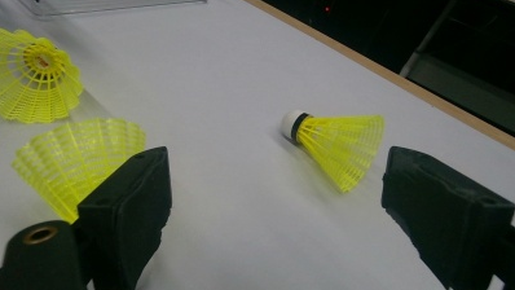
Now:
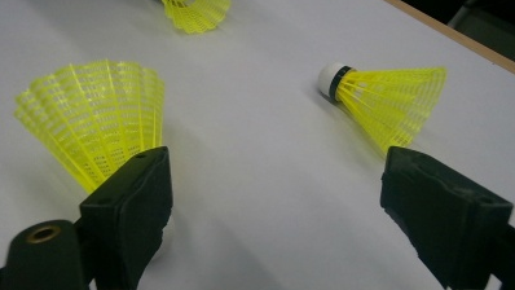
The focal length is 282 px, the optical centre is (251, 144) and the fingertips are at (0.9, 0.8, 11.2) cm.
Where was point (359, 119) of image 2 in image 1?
[318, 159]
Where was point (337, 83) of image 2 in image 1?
[297, 127]
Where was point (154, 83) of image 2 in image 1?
[137, 134]
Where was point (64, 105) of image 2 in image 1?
[59, 156]
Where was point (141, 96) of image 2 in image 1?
[126, 146]
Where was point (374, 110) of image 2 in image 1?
[329, 150]
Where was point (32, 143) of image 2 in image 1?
[25, 195]
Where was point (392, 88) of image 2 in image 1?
[343, 132]
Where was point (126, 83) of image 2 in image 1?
[113, 136]
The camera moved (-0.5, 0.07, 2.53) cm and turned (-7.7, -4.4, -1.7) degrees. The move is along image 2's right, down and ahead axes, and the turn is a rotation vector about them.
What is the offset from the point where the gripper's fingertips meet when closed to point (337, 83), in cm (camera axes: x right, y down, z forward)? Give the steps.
In image 1: (297, 127)
Lens distortion: small
With the camera's turn undone = (297, 127) rotated by (7.7, 4.4, 1.7) degrees = (322, 90)
Shift in x = 322 - 337 = -15 px
Pixels from centre = 322 - 251 = 71 px
Depth = (focal length × move right - pixels from centre × move ahead) / shift = (282 × (-0.5) - 71 × 2.53) / (-15) = (-141 - 179.63) / (-15) = -320.63 / (-15) = 21.4 cm
Right of the camera = (x - centre x) × depth / focal length = (337 - 251) × 21.4 / 282 = 6.5 cm
Down from the camera = (y - centre y) × depth / focal length = (83 - 144) × 21.4 / 282 = -4.6 cm
From the fingertips = (right, down, depth) - fingertips = (6.5, -4.6, 21.4) - (0.9, 0.8, 11.2) = (5.6, -5.4, 10.2) cm
Between the fingers? no
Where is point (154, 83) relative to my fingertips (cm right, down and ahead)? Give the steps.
In image 1: (137, 134)
Lens distortion: small, but there's too little parallax to triangulate reliably
Depth ≈ 13.1 cm
Right of the camera = (x - centre x) × depth / focal length = (154 - 251) × 13.1 / 282 = -4.5 cm
Down from the camera = (y - centre y) × depth / focal length = (83 - 144) × 13.1 / 282 = -2.8 cm
From the fingertips = (right, down, depth) - fingertips = (-4.5, -2.8, 13.1) - (0.9, 0.8, 11.2) = (-5.4, -3.6, 1.9) cm
Between the fingers? no
